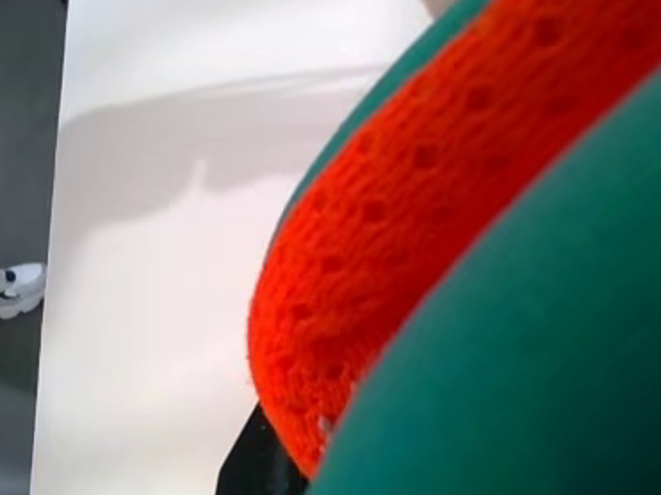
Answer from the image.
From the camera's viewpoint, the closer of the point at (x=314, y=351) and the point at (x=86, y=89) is the point at (x=314, y=351).
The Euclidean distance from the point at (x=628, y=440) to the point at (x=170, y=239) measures 26.7 centimetres.
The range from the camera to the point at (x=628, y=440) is 5.7 centimetres.
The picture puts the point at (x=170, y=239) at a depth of 30.6 centimetres.
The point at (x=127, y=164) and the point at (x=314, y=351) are 29.8 centimetres apart.
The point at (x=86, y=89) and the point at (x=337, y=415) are 36.9 centimetres apart.
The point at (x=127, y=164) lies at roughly 34.5 centimetres from the camera.
